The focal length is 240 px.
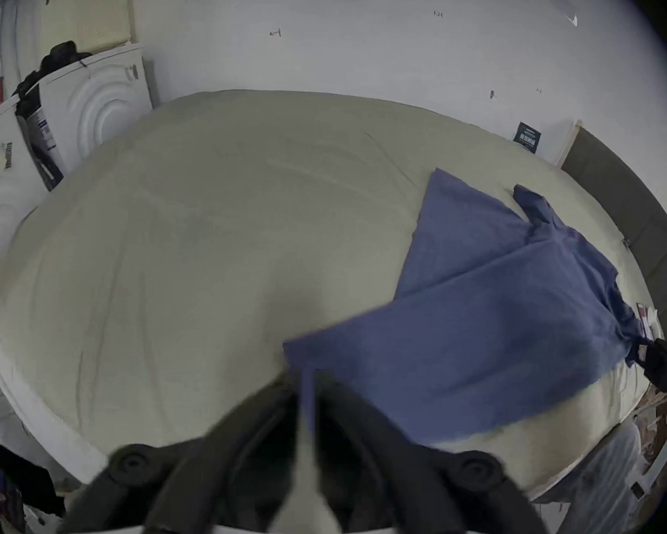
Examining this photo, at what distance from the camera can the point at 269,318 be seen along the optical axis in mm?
186

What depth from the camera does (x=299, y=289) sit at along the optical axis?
20.6 centimetres

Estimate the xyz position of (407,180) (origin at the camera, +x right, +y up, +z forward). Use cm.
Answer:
(12.0, 13.7, 34.9)

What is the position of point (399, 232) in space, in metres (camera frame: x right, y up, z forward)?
(0.078, 0.041, 0.270)

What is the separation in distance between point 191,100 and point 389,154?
2.773ft

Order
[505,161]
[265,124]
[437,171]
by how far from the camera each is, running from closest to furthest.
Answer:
[437,171], [265,124], [505,161]

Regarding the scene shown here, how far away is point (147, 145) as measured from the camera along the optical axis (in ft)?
1.27

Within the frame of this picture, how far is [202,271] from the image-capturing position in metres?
0.20

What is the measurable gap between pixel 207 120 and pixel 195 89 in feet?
2.02

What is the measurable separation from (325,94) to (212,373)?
1005 mm

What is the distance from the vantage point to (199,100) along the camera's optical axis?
664 millimetres

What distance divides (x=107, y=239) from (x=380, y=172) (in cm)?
40.8

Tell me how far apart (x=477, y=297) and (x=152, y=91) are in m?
1.48

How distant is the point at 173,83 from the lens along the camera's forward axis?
726mm

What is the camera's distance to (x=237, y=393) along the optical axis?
0.482ft

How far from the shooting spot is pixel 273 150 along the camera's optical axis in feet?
1.20

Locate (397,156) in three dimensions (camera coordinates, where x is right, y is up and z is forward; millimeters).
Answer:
(121, 204, 401)

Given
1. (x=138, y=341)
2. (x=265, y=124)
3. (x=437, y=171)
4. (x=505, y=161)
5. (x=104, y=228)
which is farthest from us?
(x=505, y=161)

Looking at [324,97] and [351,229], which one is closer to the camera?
[351,229]

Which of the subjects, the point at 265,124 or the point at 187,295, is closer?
the point at 187,295

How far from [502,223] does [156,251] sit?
0.46m

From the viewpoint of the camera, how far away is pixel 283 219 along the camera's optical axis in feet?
0.84

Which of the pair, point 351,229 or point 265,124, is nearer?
point 351,229
